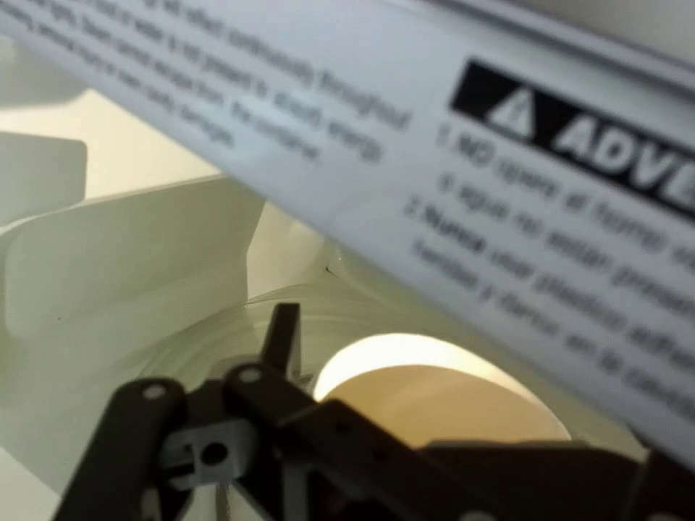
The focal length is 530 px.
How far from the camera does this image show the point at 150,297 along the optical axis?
0.951 feet

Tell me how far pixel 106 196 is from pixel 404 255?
0.20 m

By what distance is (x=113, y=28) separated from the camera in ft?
0.28

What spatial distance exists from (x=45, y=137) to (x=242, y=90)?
0.476 ft

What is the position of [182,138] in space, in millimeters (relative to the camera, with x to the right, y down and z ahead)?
(-26, -19, 84)

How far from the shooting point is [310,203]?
7.4 centimetres

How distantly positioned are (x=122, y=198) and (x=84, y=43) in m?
0.16

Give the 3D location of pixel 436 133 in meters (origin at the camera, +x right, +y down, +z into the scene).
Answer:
(0.010, -0.015, 0.062)

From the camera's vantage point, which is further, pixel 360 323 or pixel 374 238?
pixel 360 323

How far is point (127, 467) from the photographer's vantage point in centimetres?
8.6

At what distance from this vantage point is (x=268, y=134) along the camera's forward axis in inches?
2.93

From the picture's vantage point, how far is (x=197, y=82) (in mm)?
79

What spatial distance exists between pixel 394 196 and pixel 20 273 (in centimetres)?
19.7

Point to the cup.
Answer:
(436,405)

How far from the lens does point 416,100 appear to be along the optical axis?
0.06 m

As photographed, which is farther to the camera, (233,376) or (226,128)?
(233,376)

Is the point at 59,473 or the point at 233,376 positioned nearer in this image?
the point at 233,376

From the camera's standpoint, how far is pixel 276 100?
72mm
